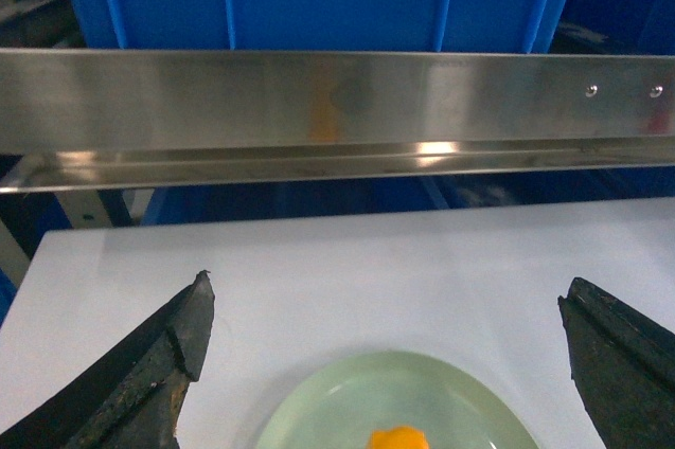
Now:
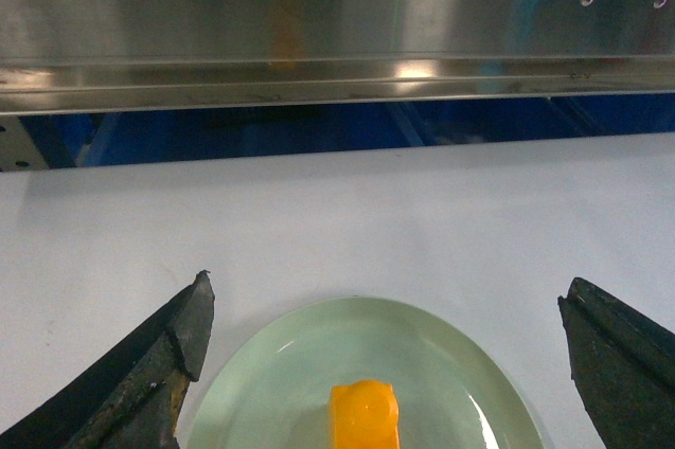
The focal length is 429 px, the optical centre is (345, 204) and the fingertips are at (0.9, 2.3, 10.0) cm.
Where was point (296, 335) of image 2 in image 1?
[336, 385]
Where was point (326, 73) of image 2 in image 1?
[363, 152]
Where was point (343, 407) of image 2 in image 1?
out of view
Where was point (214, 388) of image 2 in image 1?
[267, 431]
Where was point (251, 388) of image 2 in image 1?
[298, 431]
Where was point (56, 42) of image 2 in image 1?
[112, 133]
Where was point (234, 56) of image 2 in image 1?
[278, 139]
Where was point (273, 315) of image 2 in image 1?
[316, 365]
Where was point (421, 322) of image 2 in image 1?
[448, 375]
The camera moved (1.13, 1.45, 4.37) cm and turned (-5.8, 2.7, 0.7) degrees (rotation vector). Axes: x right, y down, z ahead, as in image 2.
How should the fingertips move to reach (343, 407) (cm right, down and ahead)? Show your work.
In image 1: out of view, so can't triangulate
Depth ≈ 19.3 cm
Right of the camera = (x − centre x) × depth / focal length = (343 − 345) × 19.3 / 429 = -0.1 cm
Down from the camera = (y − centre y) × depth / focal length = (407 − 204) × 19.3 / 429 = 9.1 cm
Offset = (right, down, depth) − fingertips = (-0.1, 9.1, 19.3) − (0.9, 2.3, 10.0) = (-1.0, 6.8, 9.3) cm
Would closing now pinch that exact spot? no
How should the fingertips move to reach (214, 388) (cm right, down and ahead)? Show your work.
In image 1: (267, 431)
Lens distortion: small
With the camera's turn undone = (267, 431) rotated by (5.8, -2.7, -0.7) degrees = (252, 381)
Shift in x = 252 − 214 = 38 px
Pixels from centre = 252 − 345 = -93 px
Depth = (focal length × move right − pixels from centre × move ahead) / shift = (429 × 1.13 − (-93) × 4.37) / 38 = (484.77 − (-406.41)) / 38 = 891.18 / 38 = 23.5 cm
Right of the camera = (x − centre x) × depth / focal length = (214 − 345) × 23.5 / 429 = -7.2 cm
Down from the camera = (y − centre y) × depth / focal length = (388 − 204) × 23.5 / 429 = 10.1 cm
Offset = (right, down, depth) − fingertips = (-7.2, 10.1, 23.5) − (0.9, 2.3, 10.0) = (-8.1, 7.8, 13.5) cm
Would closing now pinch that exact spot? no
